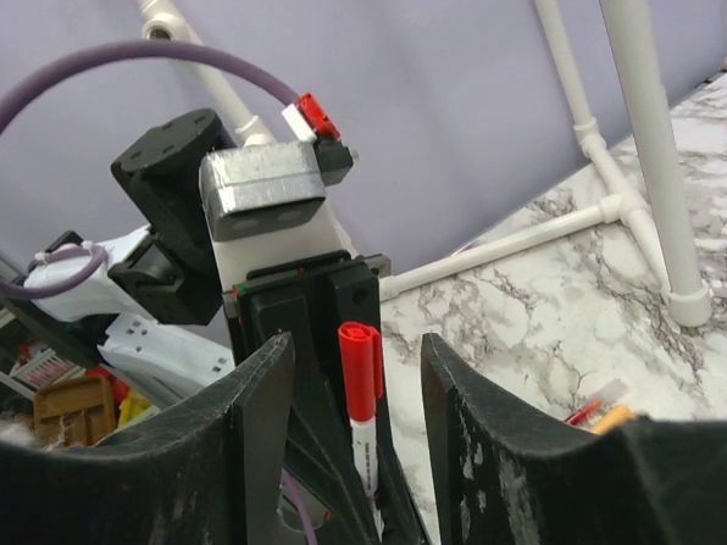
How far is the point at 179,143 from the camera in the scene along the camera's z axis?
0.782 ft

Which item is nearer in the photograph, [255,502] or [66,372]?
[255,502]

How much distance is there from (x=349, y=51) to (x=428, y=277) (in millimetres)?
321

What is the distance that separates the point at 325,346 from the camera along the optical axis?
21.3cm

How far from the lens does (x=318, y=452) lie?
0.663ft

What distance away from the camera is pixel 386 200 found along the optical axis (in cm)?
71.8

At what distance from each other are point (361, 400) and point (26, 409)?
256.7 centimetres

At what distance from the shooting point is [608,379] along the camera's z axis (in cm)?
45.9

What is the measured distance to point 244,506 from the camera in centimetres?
9.4

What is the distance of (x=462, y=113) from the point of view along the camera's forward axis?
0.68 m

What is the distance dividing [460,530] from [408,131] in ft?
2.12

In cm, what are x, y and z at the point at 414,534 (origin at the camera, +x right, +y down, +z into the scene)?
(2.1, 11.1, 19.8)

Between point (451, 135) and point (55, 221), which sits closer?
point (55, 221)

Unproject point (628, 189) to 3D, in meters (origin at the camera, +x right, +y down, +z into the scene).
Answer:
(0.331, -0.104, 0.588)

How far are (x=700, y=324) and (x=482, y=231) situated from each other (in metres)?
0.39

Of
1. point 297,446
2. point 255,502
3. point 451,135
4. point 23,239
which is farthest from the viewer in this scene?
point 451,135

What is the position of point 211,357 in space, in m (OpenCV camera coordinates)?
(-0.152, 0.086, 0.480)

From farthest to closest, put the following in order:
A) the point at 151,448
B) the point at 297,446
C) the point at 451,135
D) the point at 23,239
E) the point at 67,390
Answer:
the point at 67,390 → the point at 451,135 → the point at 23,239 → the point at 297,446 → the point at 151,448

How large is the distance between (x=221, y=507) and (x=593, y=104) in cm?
80.5

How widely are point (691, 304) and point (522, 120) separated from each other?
0.39m

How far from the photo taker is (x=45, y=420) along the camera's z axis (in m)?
2.04

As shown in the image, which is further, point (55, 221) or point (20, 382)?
point (20, 382)

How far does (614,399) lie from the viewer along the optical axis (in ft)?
1.45
